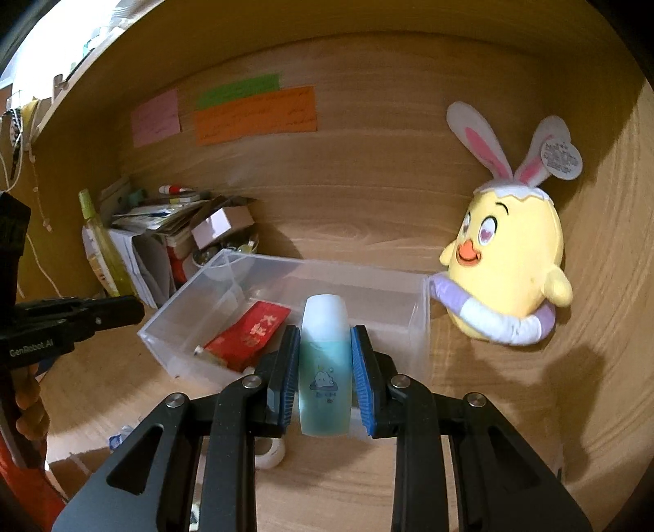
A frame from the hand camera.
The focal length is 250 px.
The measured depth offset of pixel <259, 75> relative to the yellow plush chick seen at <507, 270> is 3.1 in.
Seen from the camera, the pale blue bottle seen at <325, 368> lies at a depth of 4.1 in.
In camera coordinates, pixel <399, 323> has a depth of 11.5 in.
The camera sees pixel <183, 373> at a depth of 8.9 in.
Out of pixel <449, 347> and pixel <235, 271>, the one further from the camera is pixel <235, 271>.
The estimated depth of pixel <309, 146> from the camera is 12.4 in.
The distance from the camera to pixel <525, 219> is 6.8 in.
